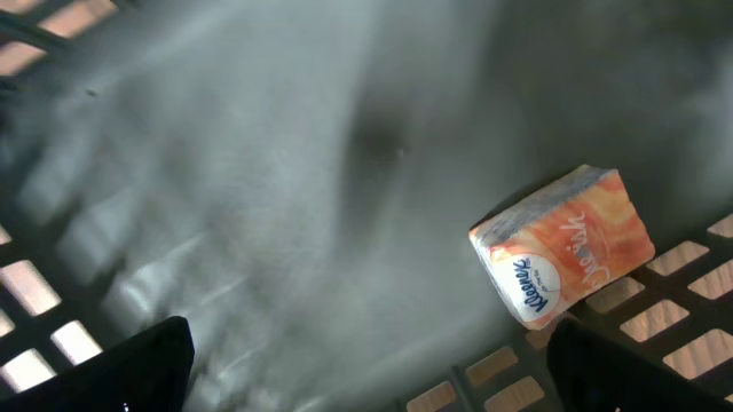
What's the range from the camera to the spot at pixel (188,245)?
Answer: 19.1 cm
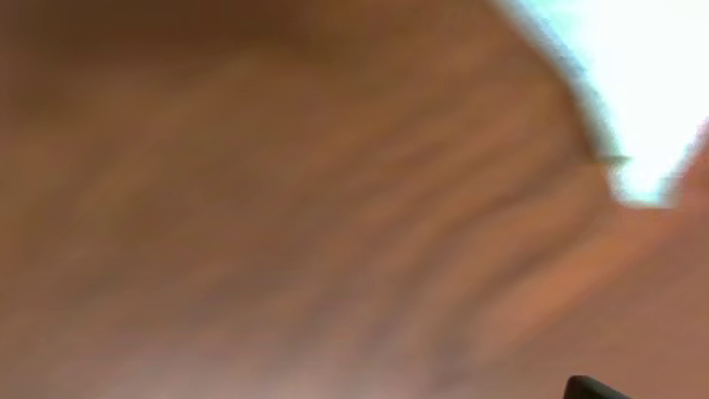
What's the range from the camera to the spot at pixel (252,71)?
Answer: 17.7 cm
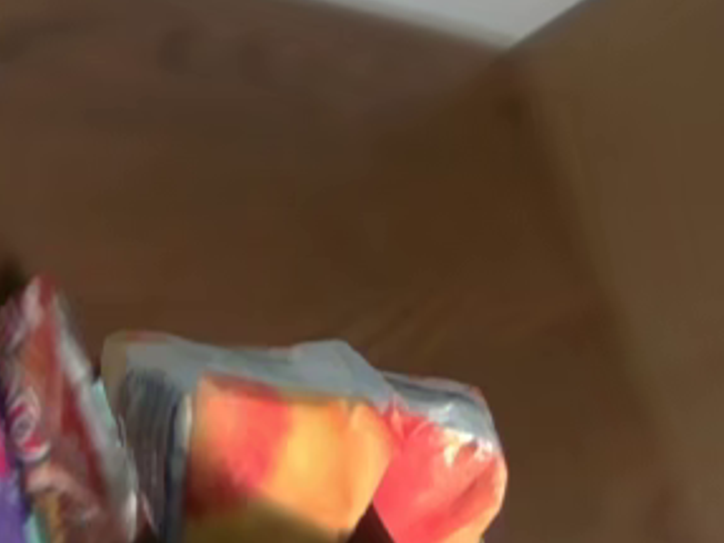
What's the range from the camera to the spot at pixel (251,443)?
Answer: 7.5 cm
